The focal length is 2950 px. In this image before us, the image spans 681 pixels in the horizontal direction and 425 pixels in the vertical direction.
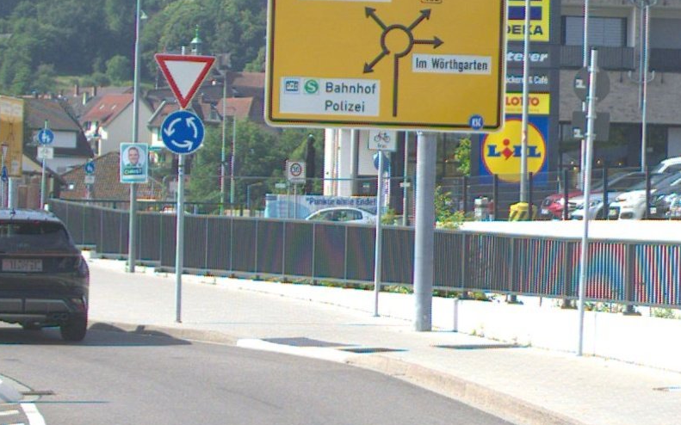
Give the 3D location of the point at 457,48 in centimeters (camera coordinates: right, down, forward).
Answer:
(153, -211, 3842)

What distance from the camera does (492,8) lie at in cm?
3845

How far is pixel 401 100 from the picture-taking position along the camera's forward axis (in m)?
38.5

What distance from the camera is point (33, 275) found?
36190mm

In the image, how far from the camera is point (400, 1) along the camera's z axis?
3847cm

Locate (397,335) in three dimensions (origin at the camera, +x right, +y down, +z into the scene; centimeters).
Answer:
(70, 150, 3615)

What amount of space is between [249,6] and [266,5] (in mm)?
1777

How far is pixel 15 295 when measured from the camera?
3591 cm

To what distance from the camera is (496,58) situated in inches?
1512

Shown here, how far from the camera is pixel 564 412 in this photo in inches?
950

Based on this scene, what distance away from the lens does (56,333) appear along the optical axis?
123 feet

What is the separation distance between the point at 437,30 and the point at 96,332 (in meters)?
5.92

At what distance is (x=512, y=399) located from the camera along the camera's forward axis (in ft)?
86.4

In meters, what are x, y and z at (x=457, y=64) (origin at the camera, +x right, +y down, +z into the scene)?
(1.52, -1.92, 38.45)
